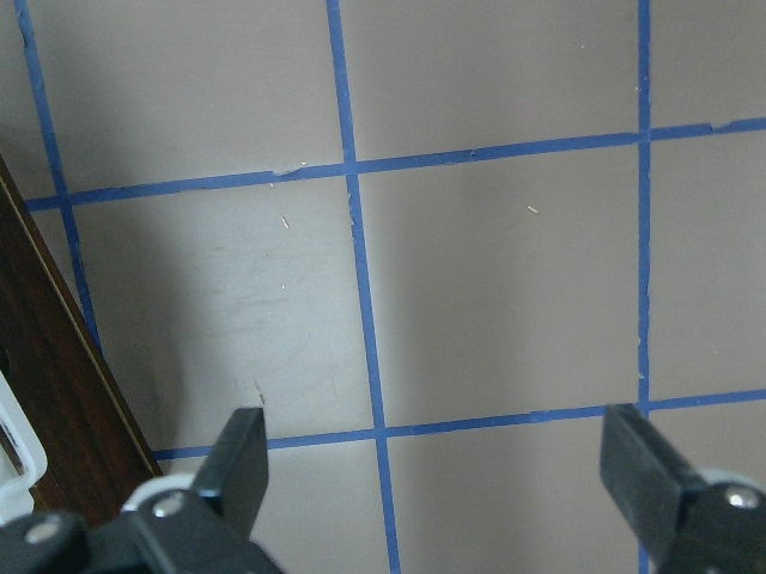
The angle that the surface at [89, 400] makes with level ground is 89 deg.
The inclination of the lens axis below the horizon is 76 deg.
